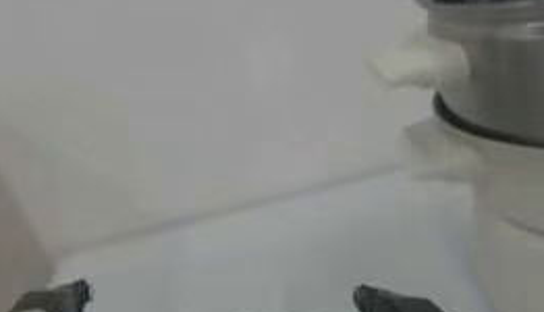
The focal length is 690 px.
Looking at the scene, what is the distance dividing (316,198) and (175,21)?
235mm

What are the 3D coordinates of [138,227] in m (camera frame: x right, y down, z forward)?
(-0.152, 0.080, 0.759)

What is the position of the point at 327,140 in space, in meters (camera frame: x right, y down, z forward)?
(0.056, -0.017, 0.738)

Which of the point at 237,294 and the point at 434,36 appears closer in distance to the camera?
the point at 434,36

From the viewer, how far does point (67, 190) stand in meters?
0.743

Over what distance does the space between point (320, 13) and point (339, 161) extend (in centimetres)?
15.8

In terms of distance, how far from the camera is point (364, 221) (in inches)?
25.92

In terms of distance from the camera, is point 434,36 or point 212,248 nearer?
point 434,36

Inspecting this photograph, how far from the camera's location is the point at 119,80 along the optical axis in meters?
0.710

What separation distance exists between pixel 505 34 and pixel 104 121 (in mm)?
474

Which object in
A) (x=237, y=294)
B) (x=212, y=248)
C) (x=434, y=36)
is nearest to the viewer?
(x=434, y=36)

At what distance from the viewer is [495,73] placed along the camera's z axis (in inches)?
14.70

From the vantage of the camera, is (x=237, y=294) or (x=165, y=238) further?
(x=165, y=238)

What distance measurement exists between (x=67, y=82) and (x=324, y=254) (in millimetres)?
324

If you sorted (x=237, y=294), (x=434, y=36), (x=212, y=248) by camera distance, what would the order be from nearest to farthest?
(x=434, y=36) → (x=237, y=294) → (x=212, y=248)

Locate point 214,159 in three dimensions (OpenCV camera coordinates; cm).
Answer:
(-6.4, 0.3, 73.9)

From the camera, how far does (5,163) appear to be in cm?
73.1

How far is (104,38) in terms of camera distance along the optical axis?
69.6cm

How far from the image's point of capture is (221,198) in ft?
2.470

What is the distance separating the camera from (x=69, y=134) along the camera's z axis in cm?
72.5

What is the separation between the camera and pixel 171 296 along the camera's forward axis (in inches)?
24.33

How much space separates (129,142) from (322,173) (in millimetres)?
211

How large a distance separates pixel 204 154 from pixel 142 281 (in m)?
0.156
